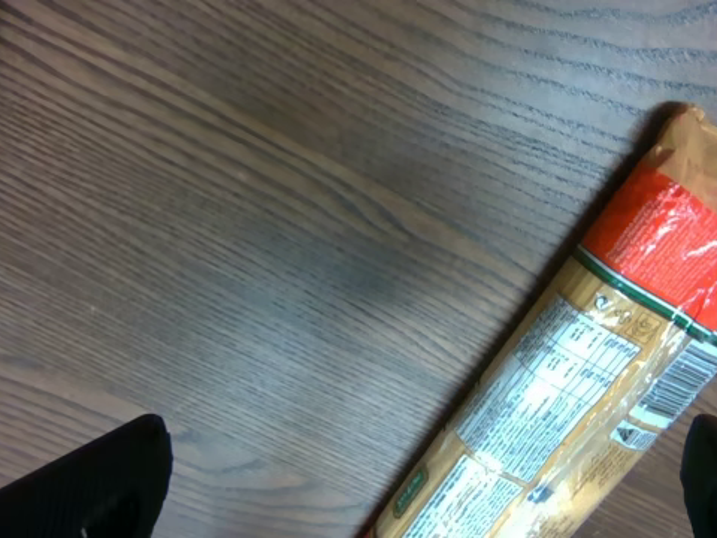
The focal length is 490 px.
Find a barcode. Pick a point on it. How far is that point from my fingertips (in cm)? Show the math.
Where the fingertips would meet: pixel (412, 441), depth ≈ 9.5 cm
Barcode: pixel (696, 365), depth ≈ 20.1 cm
Ahead = object depth − fingertip depth = 20.1 − 9.5 = 10.6 cm
Right of the fingertips ≈ 11.8 cm
Down from the fingertips ≈ 0.6 cm
Distance = √(ahead² + right² + down²) = √(10.6² + 11.8² + 0.6²) = 15.9 cm
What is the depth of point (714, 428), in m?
0.08
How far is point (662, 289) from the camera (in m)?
0.19
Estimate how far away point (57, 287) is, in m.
0.23
